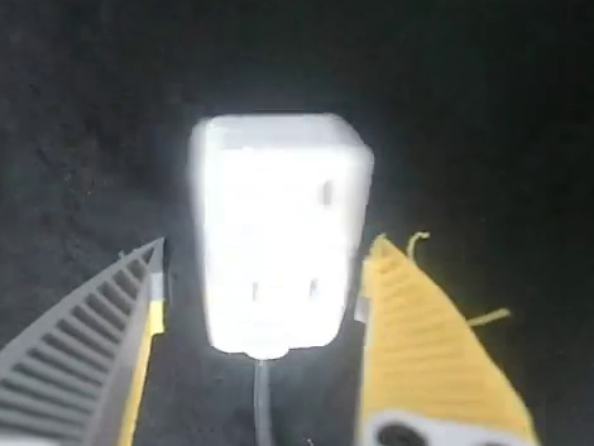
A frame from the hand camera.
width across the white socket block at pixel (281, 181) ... 33 mm
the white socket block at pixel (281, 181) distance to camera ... 108 mm
